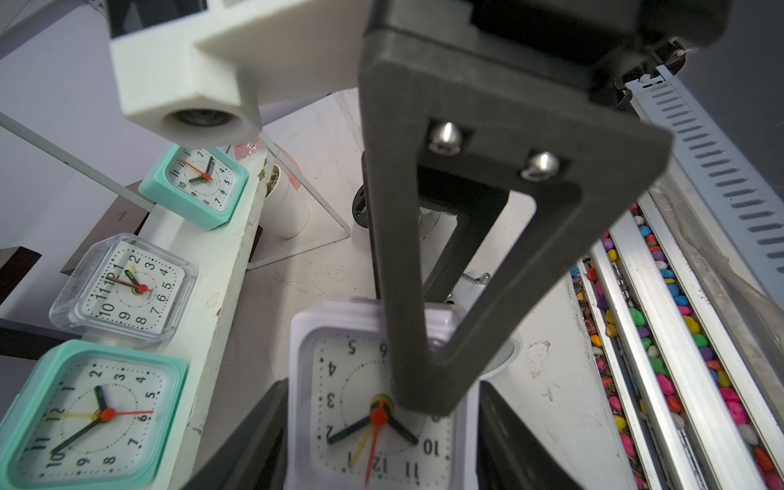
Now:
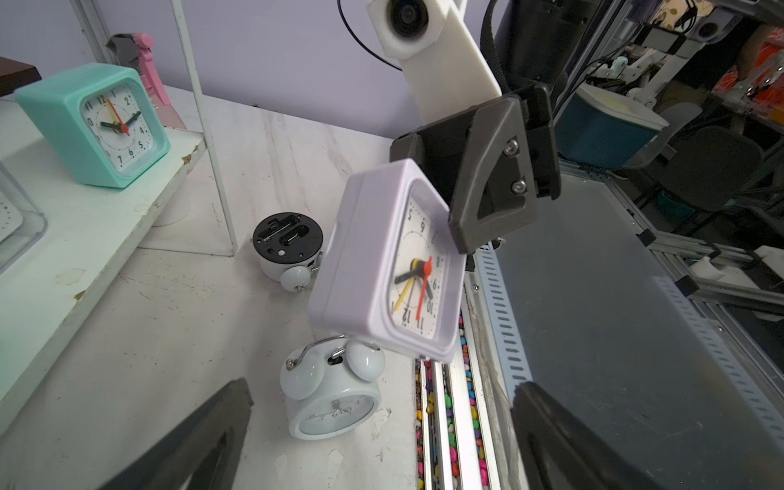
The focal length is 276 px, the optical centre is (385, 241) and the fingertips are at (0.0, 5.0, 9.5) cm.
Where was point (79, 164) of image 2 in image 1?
[196, 218]
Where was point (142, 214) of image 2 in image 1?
[241, 236]
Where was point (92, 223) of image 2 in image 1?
[218, 256]
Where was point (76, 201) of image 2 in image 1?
[208, 244]
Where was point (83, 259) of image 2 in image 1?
[216, 285]
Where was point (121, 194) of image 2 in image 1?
[229, 226]
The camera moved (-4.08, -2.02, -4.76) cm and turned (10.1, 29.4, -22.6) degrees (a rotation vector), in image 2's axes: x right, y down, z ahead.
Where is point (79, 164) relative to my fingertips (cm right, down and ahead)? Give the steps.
Match in image 1: (196, 218)
Lens distortion: small
Corrected for the turn = (196, 218) rotated by (-10.1, -29.4, 22.6) degrees = (-107, 102)
Shift in x = -107 - 79 = -186 px
Pixels from centre = -107 - 385 = -492 px
Depth = (focal length * move right - pixels from centre * move ahead) / shift = (276 * (-4.08) - (-492) * (-4.76)) / (-186) = (-1126.08 - 2341.92) / (-186) = -3468 / (-186) = 18.6 cm
Right of the camera: about -20.8 cm
Down from the camera: about -4.9 cm
From the fingertips = (right, down, depth) - fingertips = (-20.8, -4.9, 18.6) - (0.0, 5.0, 9.5) = (-20.8, -9.9, 9.1) cm
Is that point where the fingertips would close? no
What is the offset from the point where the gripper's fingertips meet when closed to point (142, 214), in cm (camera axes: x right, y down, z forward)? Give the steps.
Match in image 1: (241, 236)
Lens distortion: small
Corrected for the turn = (241, 236) rotated by (-10.1, -29.4, 22.6) degrees = (-16, 169)
Shift in x = -16 - 142 = -158 px
Pixels from centre = -16 - 385 = -401 px
Depth = (focal length * move right - pixels from centre * move ahead) / shift = (276 * (-4.08) - (-401) * (-4.76)) / (-158) = (-1126.08 - 1908.76) / (-158) = -3034.84 / (-158) = 19.2 cm
Right of the camera: about -17.0 cm
Down from the camera: about -1.7 cm
From the fingertips = (right, down, depth) - fingertips = (-17.0, -1.7, 19.2) - (0.0, 5.0, 9.5) = (-17.0, -6.7, 9.7) cm
Is that point where the fingertips would close? no
